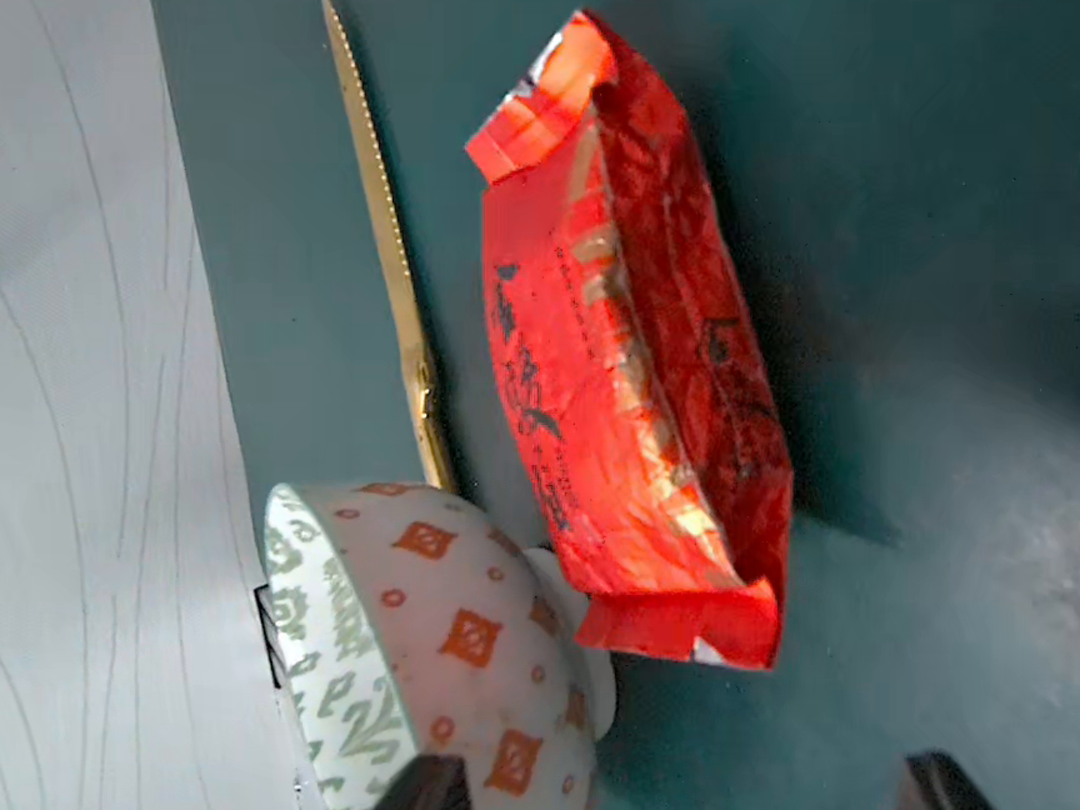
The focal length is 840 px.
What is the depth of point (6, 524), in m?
0.503
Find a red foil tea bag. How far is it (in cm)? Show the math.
Pixel: (636, 396)
Opposite edges: (536, 60), (717, 662)
Apparent span = √((717 − 536)² + (662 − 60)²) = 629 px
Actual span ≈ 9.4 cm
Distance = focal length × actual span ÷ apparent span = 840 × 9.4 ÷ 629 = 12.6 cm
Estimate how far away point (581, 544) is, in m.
0.150
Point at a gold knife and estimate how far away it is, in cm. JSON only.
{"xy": [345, 58], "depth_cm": 25.5}
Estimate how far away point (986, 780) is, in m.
0.120
